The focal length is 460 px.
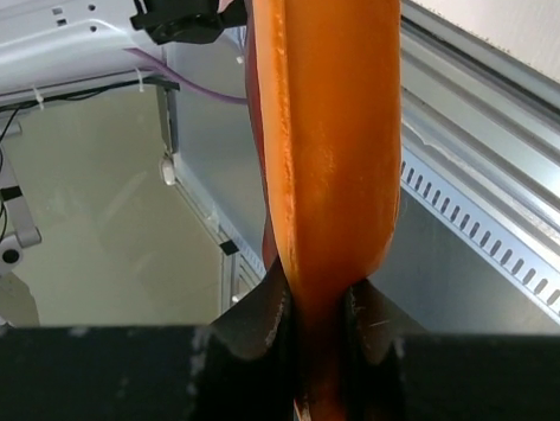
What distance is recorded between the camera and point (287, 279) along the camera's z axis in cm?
12.4

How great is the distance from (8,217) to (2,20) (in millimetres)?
417

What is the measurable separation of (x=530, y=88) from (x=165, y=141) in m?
0.824

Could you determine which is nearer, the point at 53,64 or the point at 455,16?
the point at 455,16

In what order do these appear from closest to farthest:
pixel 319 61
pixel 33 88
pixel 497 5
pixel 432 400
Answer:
pixel 432 400 < pixel 319 61 < pixel 497 5 < pixel 33 88

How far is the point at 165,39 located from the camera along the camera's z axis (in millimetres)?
468

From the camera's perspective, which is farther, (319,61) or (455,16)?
(455,16)

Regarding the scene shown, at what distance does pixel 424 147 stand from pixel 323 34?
1.055 feet

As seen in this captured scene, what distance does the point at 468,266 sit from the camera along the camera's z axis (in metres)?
0.408

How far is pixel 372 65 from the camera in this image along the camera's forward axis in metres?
0.109

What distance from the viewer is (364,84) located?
0.109 meters

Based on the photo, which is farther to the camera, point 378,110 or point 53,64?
point 53,64

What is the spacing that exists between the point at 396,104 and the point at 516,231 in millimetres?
285

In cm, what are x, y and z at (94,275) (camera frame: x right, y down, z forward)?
(-42.0, 14.8, 110.0)

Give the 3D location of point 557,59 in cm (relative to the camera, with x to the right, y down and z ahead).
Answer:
(17.8, -9.7, 27.7)

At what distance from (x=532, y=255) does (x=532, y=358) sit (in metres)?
0.349

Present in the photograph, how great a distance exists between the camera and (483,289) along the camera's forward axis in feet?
1.320

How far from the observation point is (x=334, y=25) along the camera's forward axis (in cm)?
10.5

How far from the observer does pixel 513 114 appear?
1.040ft

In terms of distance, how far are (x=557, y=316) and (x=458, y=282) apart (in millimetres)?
96

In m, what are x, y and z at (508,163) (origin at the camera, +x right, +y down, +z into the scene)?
(0.173, -0.036, 0.335)

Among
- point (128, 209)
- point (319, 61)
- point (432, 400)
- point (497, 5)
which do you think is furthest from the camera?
point (128, 209)

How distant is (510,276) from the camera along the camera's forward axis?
370 millimetres
